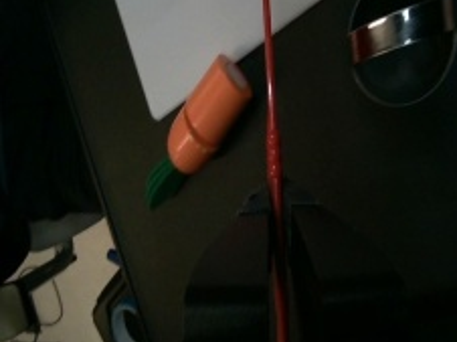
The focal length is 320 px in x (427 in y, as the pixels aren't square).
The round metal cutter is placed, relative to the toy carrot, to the right in this shot.
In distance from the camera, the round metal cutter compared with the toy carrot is closer.
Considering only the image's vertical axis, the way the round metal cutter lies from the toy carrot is up.
